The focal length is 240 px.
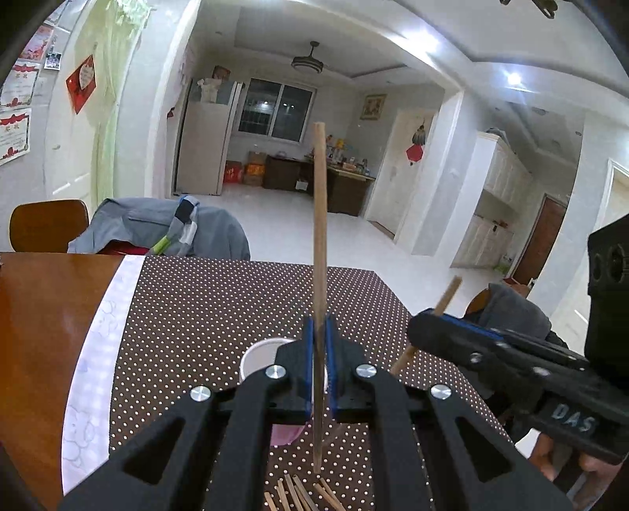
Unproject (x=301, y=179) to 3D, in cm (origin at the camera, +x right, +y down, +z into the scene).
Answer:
(-28.6, -154.7, 433.8)

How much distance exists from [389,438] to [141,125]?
2405 mm

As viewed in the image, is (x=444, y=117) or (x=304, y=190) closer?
(x=444, y=117)

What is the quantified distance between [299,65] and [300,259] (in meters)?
3.23

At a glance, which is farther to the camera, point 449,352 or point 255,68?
point 255,68

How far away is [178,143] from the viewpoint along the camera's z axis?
267.1cm

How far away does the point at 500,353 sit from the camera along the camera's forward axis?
73mm

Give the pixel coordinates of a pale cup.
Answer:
(258, 354)

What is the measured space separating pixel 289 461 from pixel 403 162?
3.82 m

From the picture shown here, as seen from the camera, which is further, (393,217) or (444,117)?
(393,217)

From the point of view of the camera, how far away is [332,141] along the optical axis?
14.594ft

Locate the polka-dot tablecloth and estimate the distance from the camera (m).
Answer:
(220, 307), 0.402 m

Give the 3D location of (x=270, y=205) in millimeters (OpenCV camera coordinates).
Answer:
(-649, -803, 3314)

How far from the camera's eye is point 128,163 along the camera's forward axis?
1543mm

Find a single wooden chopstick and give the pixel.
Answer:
[319,236]

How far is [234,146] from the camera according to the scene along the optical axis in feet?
12.70

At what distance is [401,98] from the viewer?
3.16m

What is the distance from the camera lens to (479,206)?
2.78 m

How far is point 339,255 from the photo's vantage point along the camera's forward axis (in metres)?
2.55

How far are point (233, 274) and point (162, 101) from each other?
6.693ft
